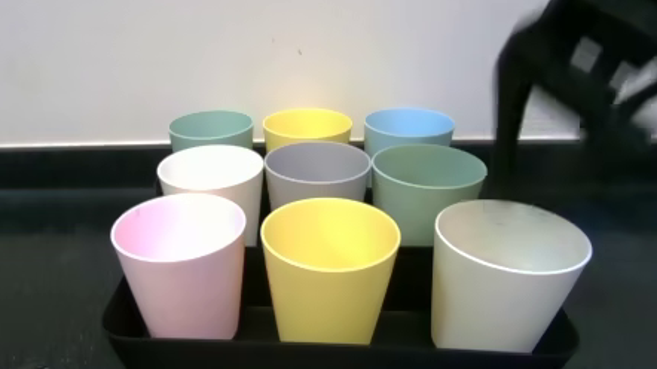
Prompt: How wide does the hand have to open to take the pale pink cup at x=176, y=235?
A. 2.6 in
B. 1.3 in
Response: A

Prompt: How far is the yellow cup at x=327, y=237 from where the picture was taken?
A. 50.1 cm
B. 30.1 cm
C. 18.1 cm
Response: B

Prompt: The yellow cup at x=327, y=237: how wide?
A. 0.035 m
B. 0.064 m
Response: B

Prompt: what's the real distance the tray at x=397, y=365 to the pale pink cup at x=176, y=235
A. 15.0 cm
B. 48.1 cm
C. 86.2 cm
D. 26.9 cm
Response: A

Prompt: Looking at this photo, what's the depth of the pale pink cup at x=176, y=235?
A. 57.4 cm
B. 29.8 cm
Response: B

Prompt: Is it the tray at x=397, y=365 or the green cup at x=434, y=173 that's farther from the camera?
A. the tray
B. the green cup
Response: B

